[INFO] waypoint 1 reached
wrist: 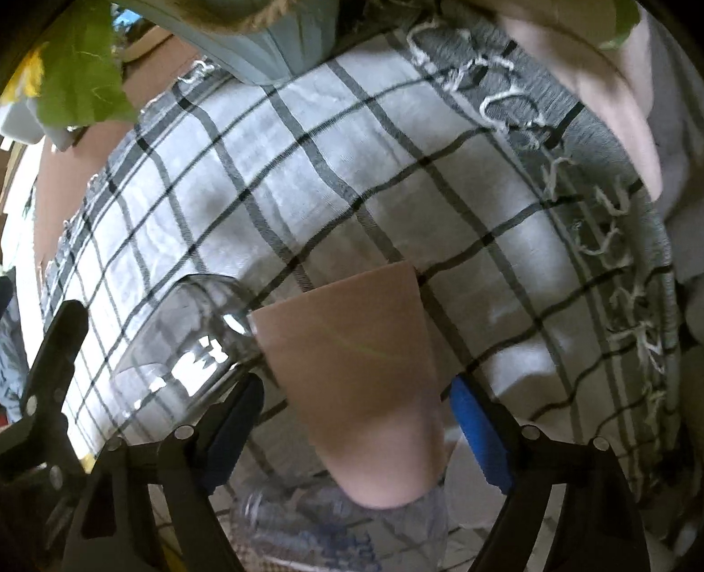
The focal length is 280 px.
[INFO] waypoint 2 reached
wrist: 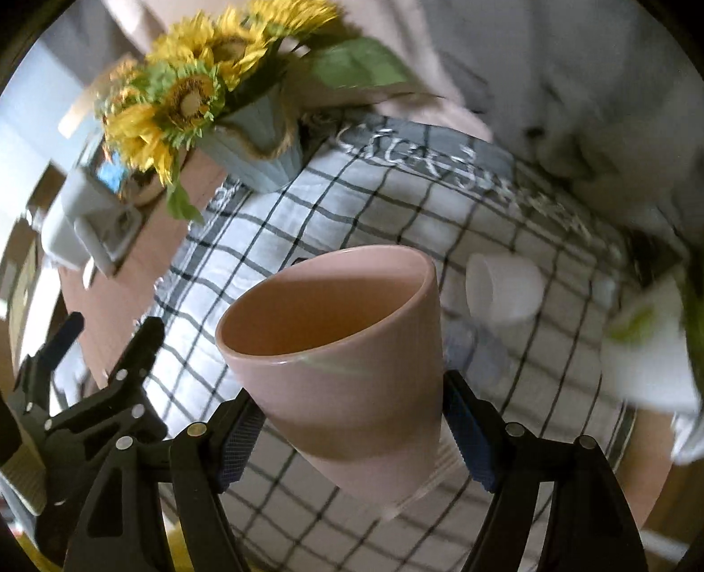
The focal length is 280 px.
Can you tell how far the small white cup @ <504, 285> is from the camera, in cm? ~21.3 cm.
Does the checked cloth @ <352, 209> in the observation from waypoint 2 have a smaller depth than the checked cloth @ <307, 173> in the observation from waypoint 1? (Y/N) N.
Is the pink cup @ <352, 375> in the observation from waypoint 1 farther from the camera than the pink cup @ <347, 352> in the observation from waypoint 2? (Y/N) Y.
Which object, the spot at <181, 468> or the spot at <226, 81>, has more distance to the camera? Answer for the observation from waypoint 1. The spot at <226, 81>.
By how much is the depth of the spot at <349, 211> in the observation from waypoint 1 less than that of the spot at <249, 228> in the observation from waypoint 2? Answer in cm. 19.7 cm.
